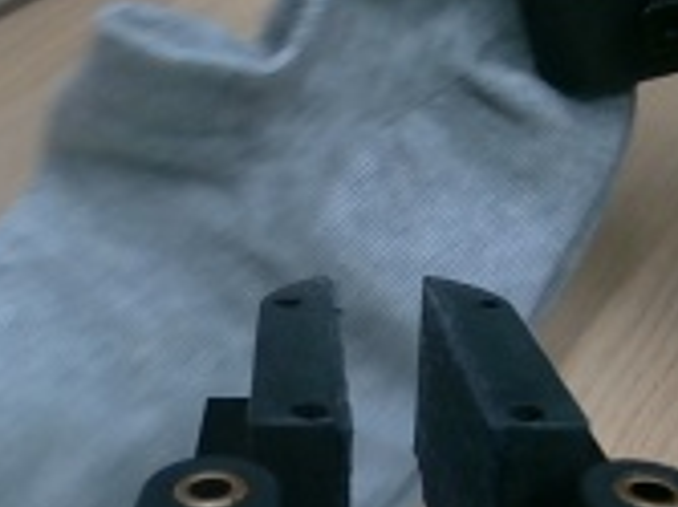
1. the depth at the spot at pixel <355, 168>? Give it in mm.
135 mm.
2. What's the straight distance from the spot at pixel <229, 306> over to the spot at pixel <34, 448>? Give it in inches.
1.3 in.
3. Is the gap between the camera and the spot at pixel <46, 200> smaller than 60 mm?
No.
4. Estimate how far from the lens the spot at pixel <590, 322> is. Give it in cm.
16.3 cm.
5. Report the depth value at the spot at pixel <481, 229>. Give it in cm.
13.7 cm.
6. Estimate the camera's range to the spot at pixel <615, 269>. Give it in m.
0.173 m.
